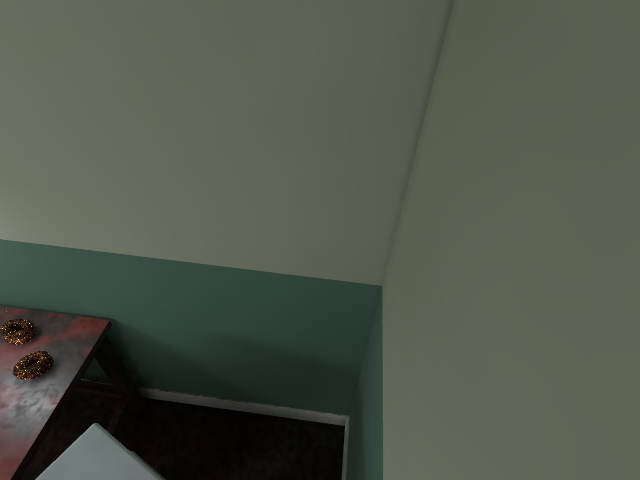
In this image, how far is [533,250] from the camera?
31.7cm

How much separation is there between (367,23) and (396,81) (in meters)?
0.132

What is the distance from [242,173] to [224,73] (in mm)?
263

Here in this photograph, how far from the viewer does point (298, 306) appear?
4.632 feet

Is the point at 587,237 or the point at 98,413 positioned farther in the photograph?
the point at 98,413

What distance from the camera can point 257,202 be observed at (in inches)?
43.33

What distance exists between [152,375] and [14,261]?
33.45 inches

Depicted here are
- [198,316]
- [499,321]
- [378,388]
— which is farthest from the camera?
[198,316]

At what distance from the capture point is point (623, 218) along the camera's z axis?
220mm

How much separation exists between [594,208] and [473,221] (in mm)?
223

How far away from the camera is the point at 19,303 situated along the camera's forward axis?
1624 millimetres

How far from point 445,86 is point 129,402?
2022 mm

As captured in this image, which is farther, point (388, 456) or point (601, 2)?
point (388, 456)

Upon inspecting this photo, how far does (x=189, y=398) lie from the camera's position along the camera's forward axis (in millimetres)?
2051

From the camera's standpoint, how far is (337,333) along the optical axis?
4.924 ft

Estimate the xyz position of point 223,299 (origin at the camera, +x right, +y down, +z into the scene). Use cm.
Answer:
(-36.2, 22.3, 143.6)

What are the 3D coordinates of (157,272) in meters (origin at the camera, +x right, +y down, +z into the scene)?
(-0.583, 0.117, 1.373)

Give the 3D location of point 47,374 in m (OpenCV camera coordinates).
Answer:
(-1.005, 0.496, 1.411)

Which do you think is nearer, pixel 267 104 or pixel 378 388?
pixel 267 104

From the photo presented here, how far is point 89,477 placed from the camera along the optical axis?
3.042 ft

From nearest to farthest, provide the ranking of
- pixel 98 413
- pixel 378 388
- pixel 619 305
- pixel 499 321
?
pixel 619 305 < pixel 499 321 < pixel 378 388 < pixel 98 413

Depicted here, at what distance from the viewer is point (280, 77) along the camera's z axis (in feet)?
2.792

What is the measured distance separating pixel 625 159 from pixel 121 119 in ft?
3.419
